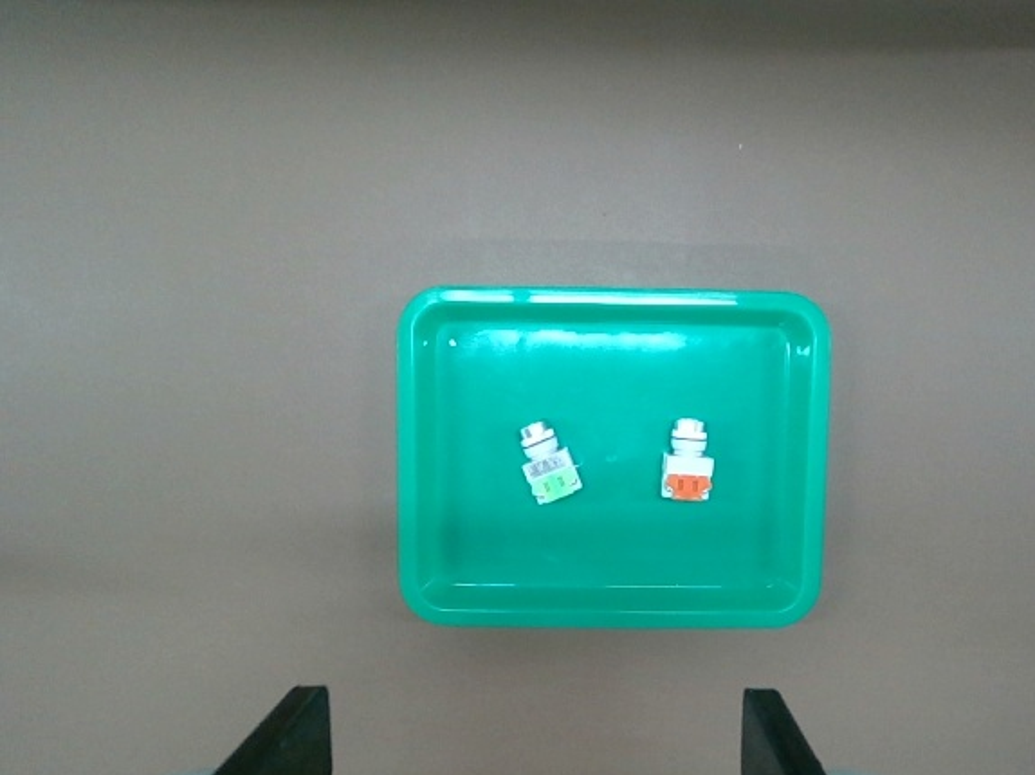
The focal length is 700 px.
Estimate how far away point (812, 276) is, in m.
0.558
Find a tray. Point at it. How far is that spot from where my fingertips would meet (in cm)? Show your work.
Where the fingertips would meet: at (538, 704), depth ≈ 16.4 cm
Tray: at (453, 559), depth ≈ 57.0 cm
Forward = object depth - fingertip depth = 57.0 - 16.4 = 40.6 cm
Right of the fingertips ≈ -9.5 cm
Down from the fingertips ≈ 3.5 cm
Distance = sqrt(forward^2 + right^2 + down^2) = sqrt(40.6^2 + (-9.5)^2 + 3.5^2) = 41.8 cm
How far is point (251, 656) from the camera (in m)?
0.573
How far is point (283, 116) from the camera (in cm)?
54.0
